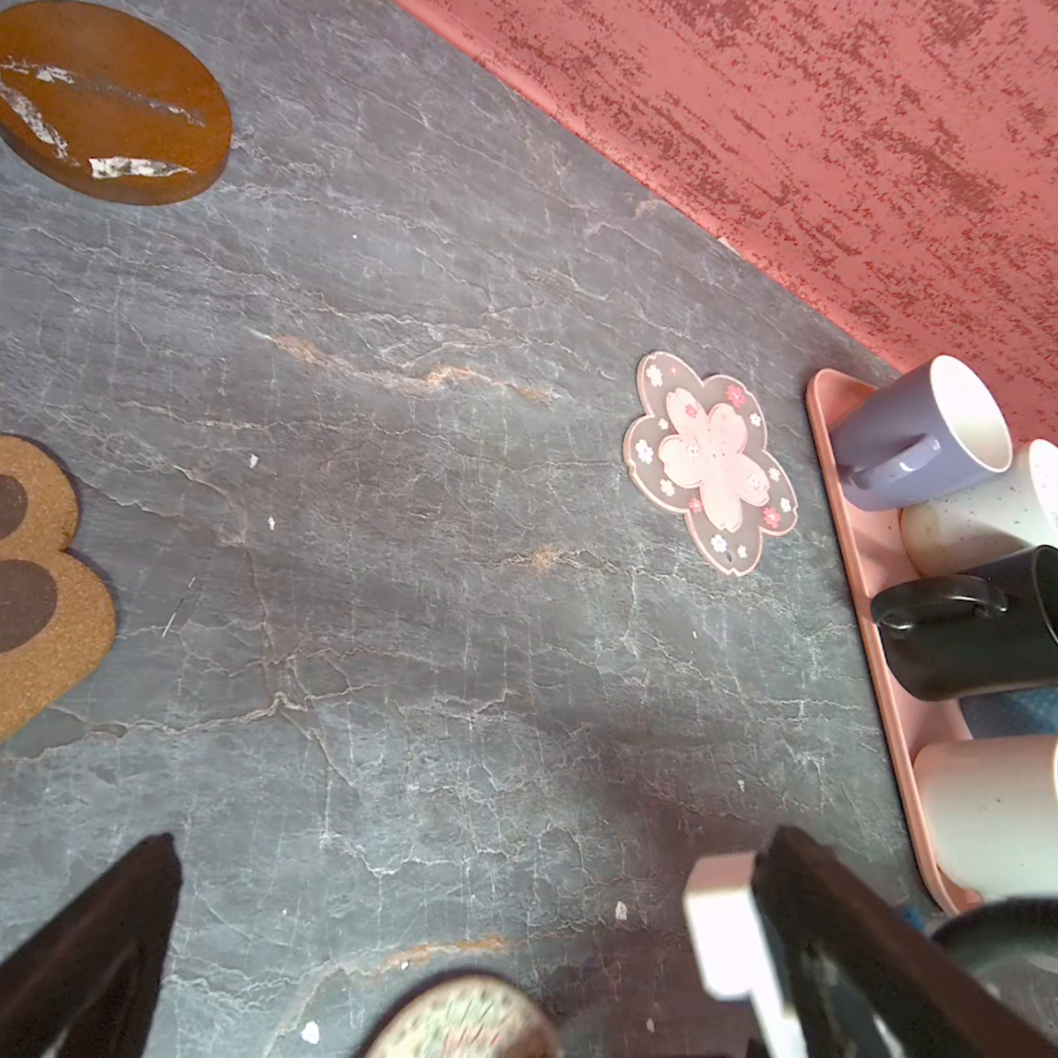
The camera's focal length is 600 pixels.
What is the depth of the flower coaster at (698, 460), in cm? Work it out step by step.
True size ≈ 14.7 cm
Opposite edges: (637, 380), (784, 533)
Size in the image = √((784 - 637)² + (533 - 380)²) = 212 px
Depth = focal length · true size / size in the image = 600 · 14.7 / 212 = 41.6 cm
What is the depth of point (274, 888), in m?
0.223
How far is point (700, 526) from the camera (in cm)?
38.5
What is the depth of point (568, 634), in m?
0.317
